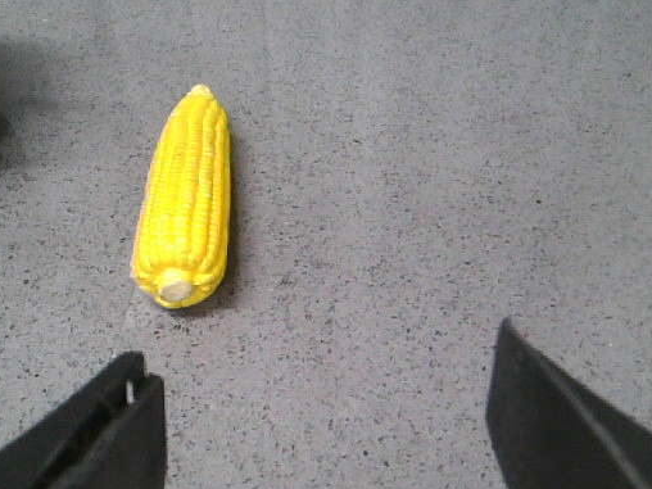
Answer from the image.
The distance from the camera to the corn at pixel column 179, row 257 is 31.0 cm.
Taken left-right from the claw, the corn is located 6.9 cm left.
